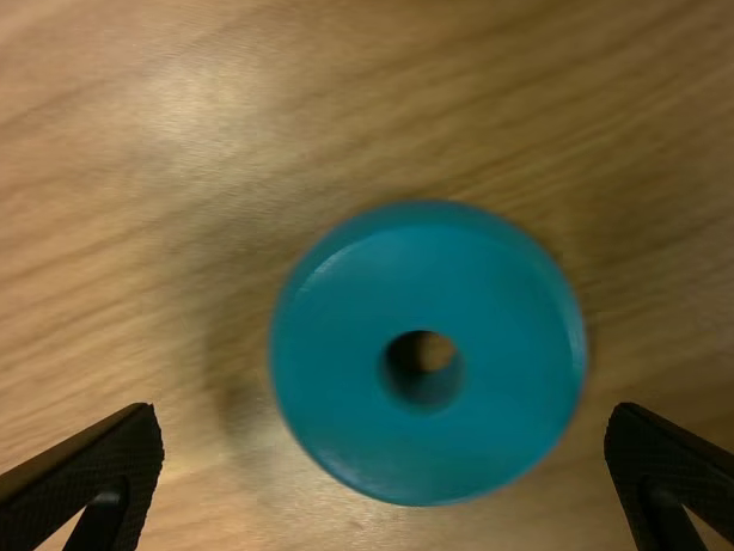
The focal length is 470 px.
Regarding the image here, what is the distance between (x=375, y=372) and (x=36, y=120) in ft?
0.300

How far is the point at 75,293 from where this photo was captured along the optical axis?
0.361 feet

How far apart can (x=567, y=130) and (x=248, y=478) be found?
0.357ft

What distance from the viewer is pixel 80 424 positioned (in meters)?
0.117

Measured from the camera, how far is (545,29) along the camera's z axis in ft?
0.296

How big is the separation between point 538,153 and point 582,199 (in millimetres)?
13

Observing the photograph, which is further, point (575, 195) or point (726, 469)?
point (575, 195)

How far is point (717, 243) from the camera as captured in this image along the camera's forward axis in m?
0.096

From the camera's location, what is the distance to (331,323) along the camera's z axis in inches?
3.44

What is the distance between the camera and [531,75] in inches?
3.63

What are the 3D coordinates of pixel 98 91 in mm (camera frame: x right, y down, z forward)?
(-57, -39, 100)

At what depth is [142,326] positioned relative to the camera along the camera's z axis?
11.0 cm

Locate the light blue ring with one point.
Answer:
(505, 346)

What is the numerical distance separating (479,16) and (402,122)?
0.025 m

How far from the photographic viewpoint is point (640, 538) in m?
0.072

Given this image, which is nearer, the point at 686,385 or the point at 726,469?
the point at 726,469

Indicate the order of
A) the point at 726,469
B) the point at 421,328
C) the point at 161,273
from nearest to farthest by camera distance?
the point at 726,469 → the point at 421,328 → the point at 161,273

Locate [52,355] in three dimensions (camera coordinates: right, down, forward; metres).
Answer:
(-0.076, 0.019, 0.114)
